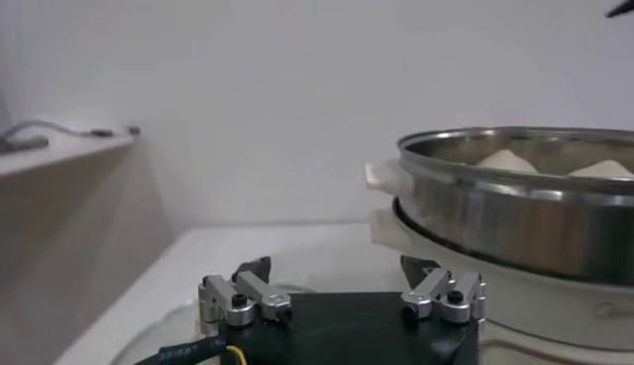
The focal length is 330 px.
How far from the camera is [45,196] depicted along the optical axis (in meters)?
0.686

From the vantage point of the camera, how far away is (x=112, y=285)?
0.759 metres

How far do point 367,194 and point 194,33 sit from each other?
46.1 centimetres

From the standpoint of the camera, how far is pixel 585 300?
22.6cm

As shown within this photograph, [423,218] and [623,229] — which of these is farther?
[423,218]

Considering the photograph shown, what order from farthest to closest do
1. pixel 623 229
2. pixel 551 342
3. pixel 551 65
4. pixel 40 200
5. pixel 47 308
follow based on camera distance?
pixel 47 308 → pixel 40 200 → pixel 551 65 → pixel 551 342 → pixel 623 229

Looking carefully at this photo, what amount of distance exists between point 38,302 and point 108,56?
0.600 metres

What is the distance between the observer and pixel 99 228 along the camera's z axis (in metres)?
0.717

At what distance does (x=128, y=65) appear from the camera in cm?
62.7

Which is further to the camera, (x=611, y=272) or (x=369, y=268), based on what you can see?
(x=369, y=268)

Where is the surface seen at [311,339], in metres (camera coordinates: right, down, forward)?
(-0.002, 0.064, 0.137)

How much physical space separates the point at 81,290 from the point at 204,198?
38.1 centimetres

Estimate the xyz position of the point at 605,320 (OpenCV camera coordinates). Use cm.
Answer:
(20.2, 9.3, 22.8)

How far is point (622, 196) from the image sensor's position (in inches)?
7.99

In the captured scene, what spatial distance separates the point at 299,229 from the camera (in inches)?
27.24

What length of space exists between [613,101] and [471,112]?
26.9 cm

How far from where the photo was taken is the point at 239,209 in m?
0.714

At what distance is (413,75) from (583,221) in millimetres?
469

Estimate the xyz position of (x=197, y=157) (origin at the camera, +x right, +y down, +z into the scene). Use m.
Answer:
(-0.249, -0.064, 0.680)

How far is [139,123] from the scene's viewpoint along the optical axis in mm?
659

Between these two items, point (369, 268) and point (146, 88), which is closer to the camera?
point (369, 268)

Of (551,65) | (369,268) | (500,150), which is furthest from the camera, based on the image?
(551,65)

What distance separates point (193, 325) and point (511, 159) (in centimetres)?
44.7
